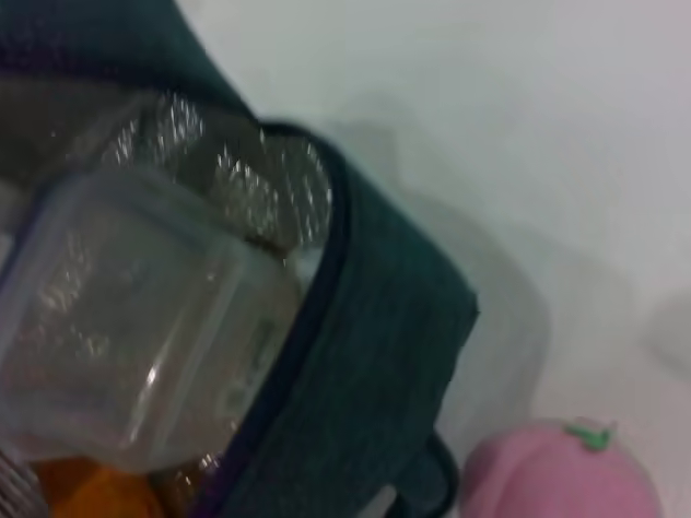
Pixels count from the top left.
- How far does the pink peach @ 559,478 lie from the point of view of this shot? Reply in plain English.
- The range from the camera to the pink peach @ 559,478 is 8.1 inches.
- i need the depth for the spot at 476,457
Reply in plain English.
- Measured from the camera, the spot at 476,457 is 9.0 inches away.
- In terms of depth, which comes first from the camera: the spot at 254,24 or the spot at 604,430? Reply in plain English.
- For the spot at 254,24 versus the spot at 604,430, closer to the camera is the spot at 604,430.
